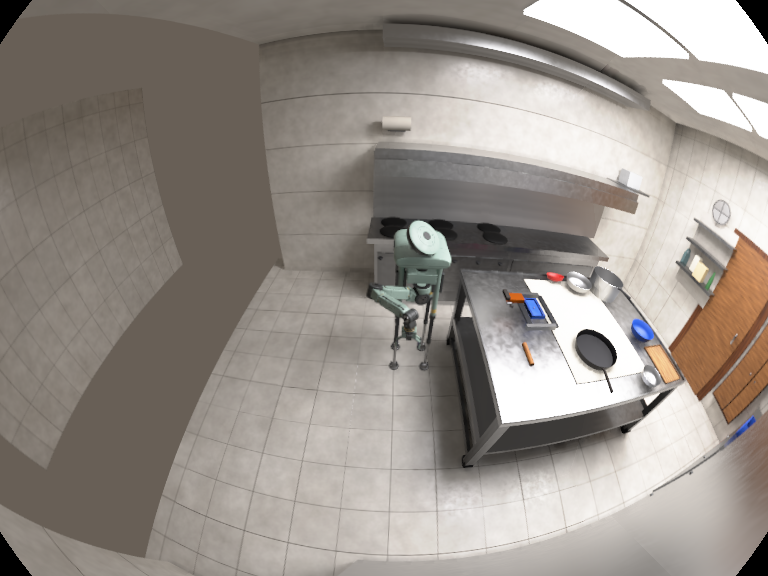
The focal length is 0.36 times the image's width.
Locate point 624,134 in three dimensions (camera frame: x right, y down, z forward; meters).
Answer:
(3.316, -2.117, 2.305)

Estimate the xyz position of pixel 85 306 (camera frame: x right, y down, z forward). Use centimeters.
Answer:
(-378.5, 23.5, 197.3)

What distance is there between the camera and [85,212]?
185.4 centimetres

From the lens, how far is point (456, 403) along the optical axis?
2.273 meters

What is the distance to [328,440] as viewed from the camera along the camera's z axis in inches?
77.79

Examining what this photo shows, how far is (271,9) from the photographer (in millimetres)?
1200

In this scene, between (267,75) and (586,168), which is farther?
(586,168)

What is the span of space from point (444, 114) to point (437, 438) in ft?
10.617

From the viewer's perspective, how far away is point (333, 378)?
2485 millimetres

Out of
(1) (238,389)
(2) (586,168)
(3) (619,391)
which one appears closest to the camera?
(3) (619,391)

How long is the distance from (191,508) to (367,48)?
460.8cm

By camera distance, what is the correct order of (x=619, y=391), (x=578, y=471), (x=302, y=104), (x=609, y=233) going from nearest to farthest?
1. (x=619, y=391)
2. (x=578, y=471)
3. (x=302, y=104)
4. (x=609, y=233)

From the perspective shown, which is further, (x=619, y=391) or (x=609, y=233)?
(x=609, y=233)

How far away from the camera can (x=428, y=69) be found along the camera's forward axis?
227.1 cm

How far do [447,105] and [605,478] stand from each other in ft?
13.370

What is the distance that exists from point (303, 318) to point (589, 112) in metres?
4.475

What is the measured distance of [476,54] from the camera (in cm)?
204.6

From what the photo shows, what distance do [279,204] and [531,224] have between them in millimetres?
3356

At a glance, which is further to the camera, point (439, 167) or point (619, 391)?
point (439, 167)

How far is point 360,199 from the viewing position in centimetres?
326.3

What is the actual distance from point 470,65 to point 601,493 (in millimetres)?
4386

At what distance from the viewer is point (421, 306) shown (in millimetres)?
3347

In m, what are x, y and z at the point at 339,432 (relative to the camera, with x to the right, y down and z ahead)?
(-0.370, 1.200, 2.042)
